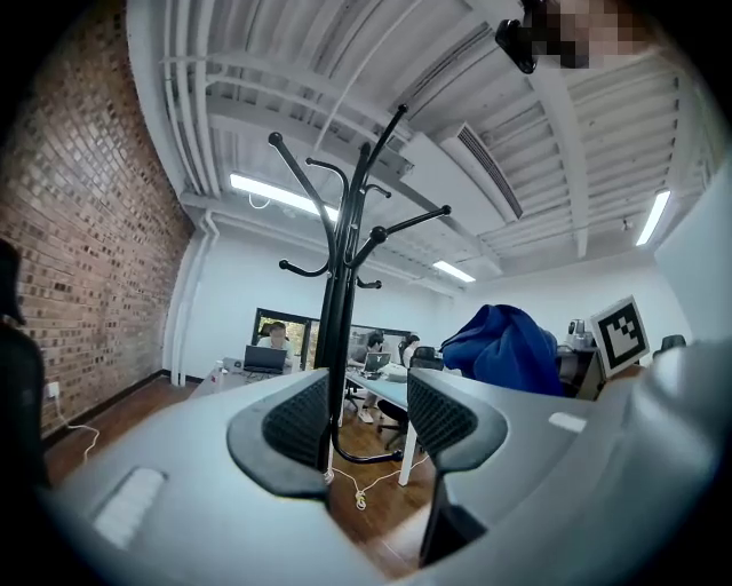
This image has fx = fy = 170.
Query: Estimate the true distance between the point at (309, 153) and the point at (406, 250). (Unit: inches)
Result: around 101.8 in
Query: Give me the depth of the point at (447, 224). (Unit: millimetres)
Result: around 2042 mm
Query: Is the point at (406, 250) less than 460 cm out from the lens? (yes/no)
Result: yes
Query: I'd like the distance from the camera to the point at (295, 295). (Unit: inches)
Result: around 110.7 in
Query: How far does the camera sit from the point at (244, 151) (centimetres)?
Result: around 143.7 cm
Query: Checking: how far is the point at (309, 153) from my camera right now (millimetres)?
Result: around 1274 mm
